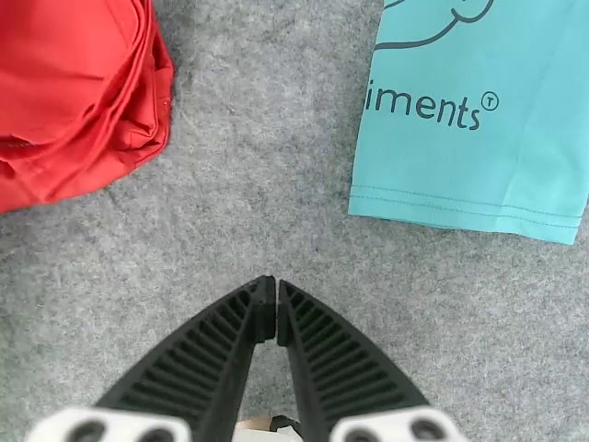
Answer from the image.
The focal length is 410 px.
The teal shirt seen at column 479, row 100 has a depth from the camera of 25 cm.
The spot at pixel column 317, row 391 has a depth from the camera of 9 cm.
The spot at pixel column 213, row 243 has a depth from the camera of 27 cm.
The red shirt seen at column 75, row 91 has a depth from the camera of 24 cm.
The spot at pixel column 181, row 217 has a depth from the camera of 27 cm.
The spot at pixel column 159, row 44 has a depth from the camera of 24 cm.
